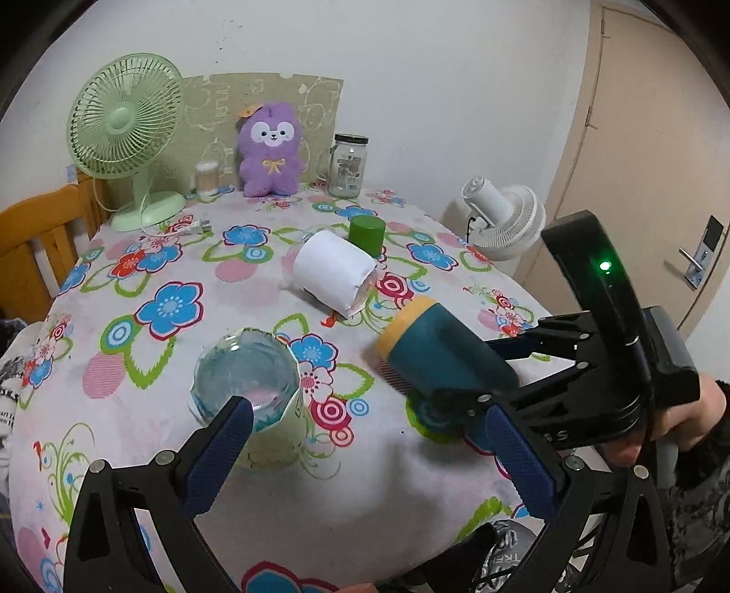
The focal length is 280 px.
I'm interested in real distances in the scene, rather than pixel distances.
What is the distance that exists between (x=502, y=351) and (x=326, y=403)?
0.485 feet

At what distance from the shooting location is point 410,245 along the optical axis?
1.444 feet

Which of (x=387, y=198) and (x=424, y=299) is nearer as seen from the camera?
(x=424, y=299)

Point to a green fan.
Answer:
(123, 132)

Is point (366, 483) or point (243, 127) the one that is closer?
point (366, 483)

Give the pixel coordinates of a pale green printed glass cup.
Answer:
[249, 392]

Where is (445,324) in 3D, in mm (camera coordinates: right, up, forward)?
(58, -4, 204)

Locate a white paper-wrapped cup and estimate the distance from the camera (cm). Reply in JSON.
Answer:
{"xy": [336, 274], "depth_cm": 25.0}

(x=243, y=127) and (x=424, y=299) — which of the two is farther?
(x=243, y=127)

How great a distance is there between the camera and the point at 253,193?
507 mm

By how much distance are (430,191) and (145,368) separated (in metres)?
0.884

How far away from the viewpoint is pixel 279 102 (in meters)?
0.466

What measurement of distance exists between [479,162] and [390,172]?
364mm

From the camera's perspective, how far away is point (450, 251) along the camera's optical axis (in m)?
0.459

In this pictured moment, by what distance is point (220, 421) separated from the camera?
8.6cm

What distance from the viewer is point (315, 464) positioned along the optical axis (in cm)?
16.8

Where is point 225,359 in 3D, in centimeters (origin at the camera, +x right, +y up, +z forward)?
(-7.6, -2.2, 13.6)

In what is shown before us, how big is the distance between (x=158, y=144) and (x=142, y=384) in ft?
1.277

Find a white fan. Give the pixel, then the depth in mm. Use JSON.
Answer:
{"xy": [507, 219], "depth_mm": 758}

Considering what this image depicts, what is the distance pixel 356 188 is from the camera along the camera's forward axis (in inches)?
22.33

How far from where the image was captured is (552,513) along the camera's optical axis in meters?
0.051
